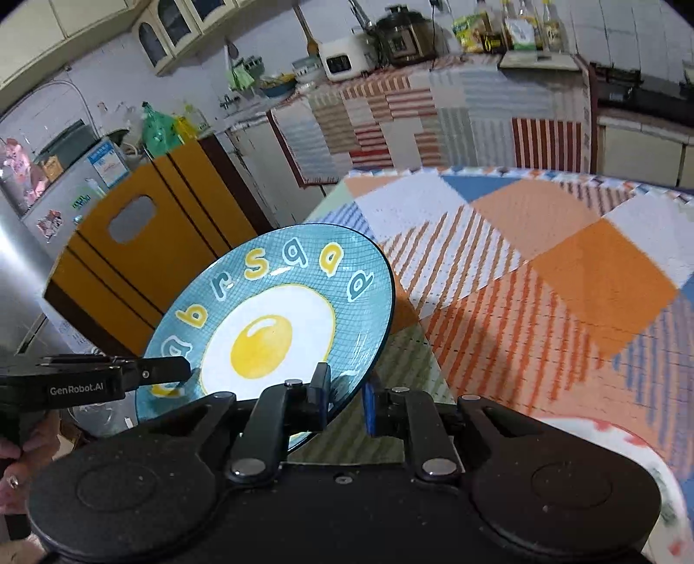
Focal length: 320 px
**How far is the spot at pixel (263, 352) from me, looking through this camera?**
20.7 cm

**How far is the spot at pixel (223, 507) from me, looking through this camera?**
4.6 cm

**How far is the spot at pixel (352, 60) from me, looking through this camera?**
111.7 cm

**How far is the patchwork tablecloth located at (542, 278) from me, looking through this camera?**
25.5 cm

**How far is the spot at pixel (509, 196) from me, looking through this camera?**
34.3 cm

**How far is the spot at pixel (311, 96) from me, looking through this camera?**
120.3 cm

